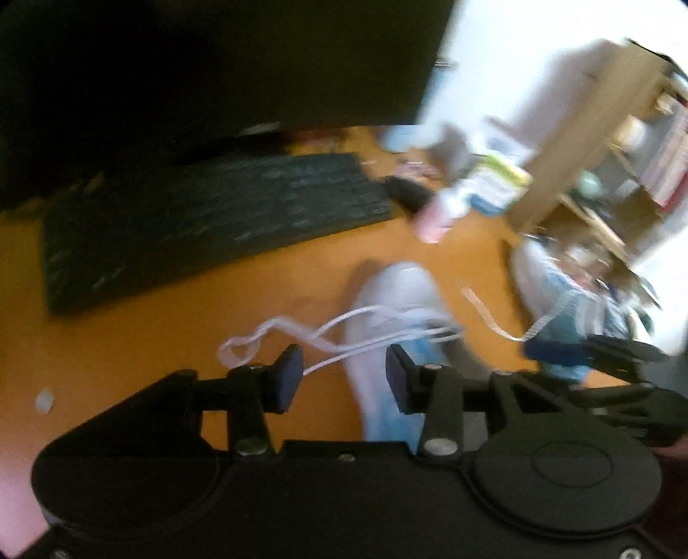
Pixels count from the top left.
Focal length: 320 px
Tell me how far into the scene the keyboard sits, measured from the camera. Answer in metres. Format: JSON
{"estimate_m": 0.247}
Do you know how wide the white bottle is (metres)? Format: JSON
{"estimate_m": 0.045}
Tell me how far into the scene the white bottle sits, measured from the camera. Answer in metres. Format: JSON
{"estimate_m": 0.424}
